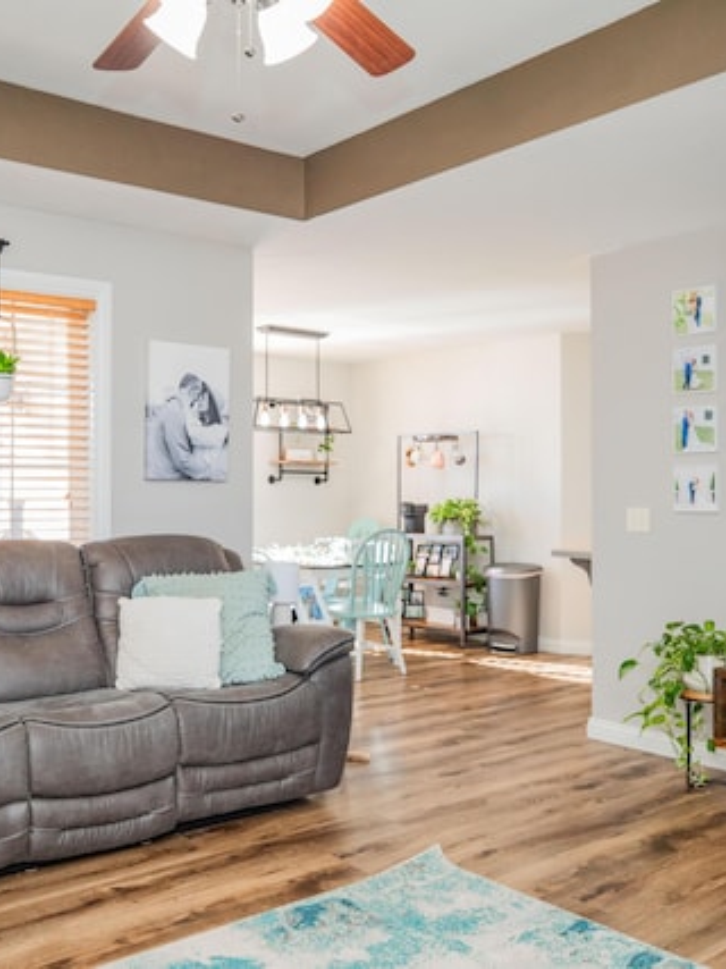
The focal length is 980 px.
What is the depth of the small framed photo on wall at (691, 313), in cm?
449.2
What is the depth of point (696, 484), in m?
4.500
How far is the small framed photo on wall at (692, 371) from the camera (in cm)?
448.4
